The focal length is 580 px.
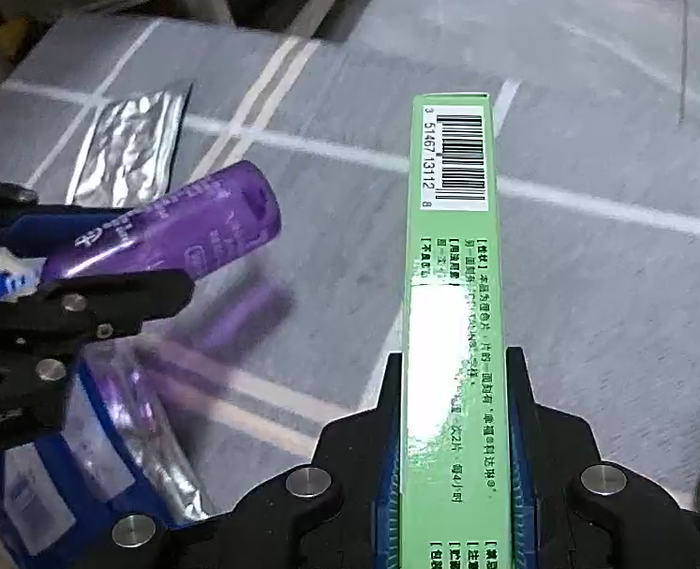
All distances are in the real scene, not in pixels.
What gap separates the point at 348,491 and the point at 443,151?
7.3 cm

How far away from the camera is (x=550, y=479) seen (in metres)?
0.08

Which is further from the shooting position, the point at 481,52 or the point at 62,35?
the point at 481,52

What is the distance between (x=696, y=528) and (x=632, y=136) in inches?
8.66

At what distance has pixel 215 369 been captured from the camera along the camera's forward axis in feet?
0.79

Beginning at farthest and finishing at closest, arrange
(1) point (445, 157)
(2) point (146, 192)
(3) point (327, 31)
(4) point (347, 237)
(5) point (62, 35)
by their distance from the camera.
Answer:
(3) point (327, 31) > (5) point (62, 35) > (2) point (146, 192) > (4) point (347, 237) > (1) point (445, 157)

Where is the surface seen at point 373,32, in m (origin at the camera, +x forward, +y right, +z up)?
(0.645, 0.020, 0.300)

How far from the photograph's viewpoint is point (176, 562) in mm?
75

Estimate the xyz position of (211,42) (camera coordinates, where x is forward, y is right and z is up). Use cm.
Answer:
(33.3, -9.2, 14.8)

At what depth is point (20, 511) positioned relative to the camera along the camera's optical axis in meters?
0.20

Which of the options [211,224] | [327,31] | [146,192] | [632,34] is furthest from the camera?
[327,31]

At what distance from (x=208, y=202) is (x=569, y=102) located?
7.03 inches

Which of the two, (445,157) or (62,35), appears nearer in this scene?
(445,157)

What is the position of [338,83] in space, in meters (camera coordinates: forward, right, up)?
(0.295, -0.008, 0.106)

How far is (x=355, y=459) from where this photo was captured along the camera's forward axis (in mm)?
90

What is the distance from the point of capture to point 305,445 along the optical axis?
0.715 feet

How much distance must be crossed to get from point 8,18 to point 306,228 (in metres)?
0.62

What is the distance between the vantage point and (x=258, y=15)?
51.8 cm

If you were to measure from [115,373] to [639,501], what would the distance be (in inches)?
7.91

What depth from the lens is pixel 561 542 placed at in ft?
0.23

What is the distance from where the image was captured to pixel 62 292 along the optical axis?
0.15 metres

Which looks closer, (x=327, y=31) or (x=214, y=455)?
(x=214, y=455)

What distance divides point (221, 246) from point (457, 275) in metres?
0.11
